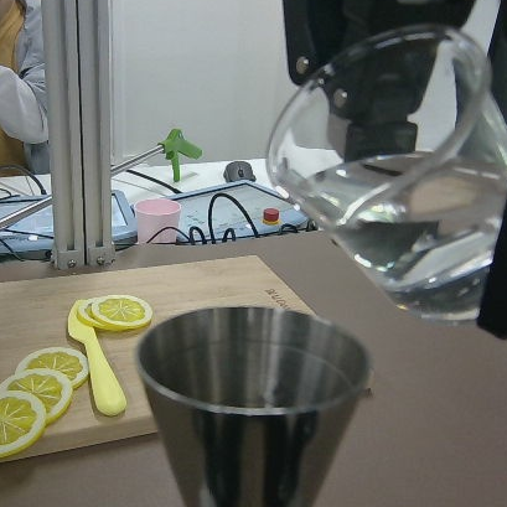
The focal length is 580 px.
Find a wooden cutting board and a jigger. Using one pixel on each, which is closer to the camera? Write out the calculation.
Wooden cutting board: pixel (8, 320), depth ~ 52.7 cm
Jigger: pixel (253, 388), depth ~ 21.0 cm
Comparison: 21.0 < 52.7
Closer to the camera: jigger
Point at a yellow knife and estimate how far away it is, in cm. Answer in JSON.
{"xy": [107, 393], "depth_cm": 42.4}
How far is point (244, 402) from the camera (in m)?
0.207
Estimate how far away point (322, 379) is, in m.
0.198
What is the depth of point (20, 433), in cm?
38.7
